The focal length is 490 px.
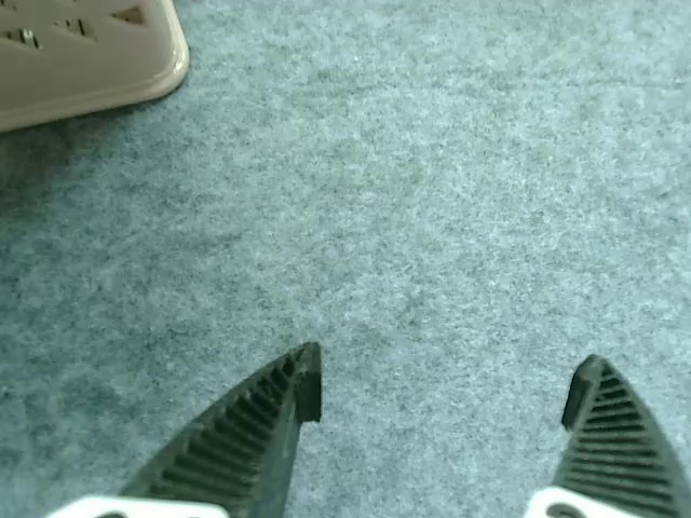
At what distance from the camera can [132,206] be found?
0.17 m

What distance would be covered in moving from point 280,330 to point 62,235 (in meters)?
0.08

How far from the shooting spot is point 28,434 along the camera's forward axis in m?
0.14

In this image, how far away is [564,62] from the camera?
20.6 centimetres

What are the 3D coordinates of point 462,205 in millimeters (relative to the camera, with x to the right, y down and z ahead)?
(38, -20, 181)

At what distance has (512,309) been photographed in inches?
6.78

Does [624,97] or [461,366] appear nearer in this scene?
[461,366]

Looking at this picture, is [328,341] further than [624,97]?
No

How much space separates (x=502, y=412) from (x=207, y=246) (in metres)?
0.12

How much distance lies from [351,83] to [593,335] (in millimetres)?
131

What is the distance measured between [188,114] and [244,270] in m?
0.06

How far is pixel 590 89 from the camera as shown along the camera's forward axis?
0.20 m

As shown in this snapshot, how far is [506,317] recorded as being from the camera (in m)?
0.17

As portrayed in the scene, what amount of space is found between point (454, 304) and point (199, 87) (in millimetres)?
124

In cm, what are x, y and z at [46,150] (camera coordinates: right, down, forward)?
(-10.9, -3.8, 17.0)

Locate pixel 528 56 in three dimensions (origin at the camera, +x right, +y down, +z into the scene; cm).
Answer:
(7.0, -8.5, 20.4)

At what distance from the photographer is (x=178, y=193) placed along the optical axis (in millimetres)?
171

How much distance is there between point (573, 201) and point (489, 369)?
7.4 cm

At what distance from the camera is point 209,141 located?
178mm

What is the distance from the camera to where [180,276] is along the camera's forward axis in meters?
0.16
